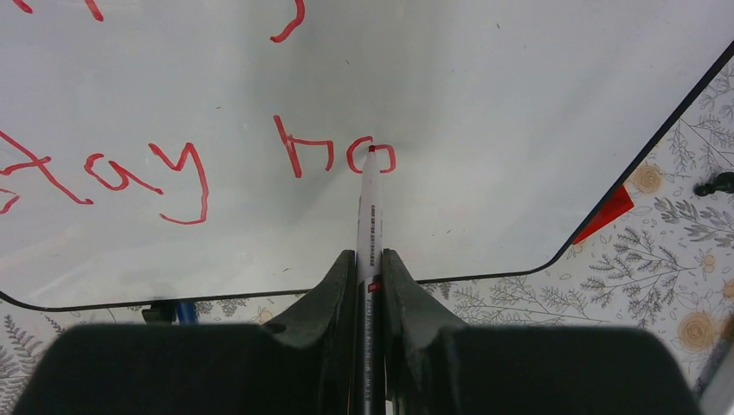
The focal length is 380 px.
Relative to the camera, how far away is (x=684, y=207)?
35.8 centimetres

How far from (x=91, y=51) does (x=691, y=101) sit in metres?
0.276

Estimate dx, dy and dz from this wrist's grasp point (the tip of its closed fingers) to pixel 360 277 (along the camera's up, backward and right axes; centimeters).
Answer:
(-0.3, 2.8, -0.2)

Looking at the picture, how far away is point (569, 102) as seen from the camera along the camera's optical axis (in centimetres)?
18.8

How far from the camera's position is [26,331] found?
303 millimetres

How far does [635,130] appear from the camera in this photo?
0.204 meters

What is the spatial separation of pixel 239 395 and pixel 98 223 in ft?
0.773

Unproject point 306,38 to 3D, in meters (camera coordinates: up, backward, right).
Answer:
(0.070, -0.149, -0.026)

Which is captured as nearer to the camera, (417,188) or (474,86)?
(474,86)

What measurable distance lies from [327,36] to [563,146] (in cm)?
14.5

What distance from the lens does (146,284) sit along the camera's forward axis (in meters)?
0.273

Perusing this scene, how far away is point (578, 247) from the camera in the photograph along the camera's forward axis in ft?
1.144

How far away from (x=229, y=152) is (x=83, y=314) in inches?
9.21

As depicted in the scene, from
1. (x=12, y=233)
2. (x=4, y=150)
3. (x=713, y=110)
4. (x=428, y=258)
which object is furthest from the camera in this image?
(x=713, y=110)

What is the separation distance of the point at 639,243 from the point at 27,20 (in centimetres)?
45.0

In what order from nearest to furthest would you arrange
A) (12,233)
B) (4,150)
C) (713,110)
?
(4,150), (12,233), (713,110)

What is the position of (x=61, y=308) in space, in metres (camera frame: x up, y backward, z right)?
(-0.073, -0.279, -0.233)

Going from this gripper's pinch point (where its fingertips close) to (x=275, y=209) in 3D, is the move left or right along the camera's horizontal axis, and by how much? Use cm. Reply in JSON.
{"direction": "left", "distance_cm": 5.7}

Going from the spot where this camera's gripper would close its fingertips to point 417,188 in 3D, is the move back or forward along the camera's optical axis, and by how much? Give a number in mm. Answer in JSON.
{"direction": "forward", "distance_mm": 81}

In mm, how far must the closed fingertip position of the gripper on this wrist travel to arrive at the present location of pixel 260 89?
87

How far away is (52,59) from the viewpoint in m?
0.140

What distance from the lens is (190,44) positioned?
144 millimetres

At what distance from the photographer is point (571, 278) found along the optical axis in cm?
34.9

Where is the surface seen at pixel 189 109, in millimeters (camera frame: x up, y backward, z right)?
(46, -166, -81)

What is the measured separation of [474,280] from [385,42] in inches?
9.62

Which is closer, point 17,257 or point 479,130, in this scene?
point 479,130

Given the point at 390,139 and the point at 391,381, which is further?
the point at 390,139
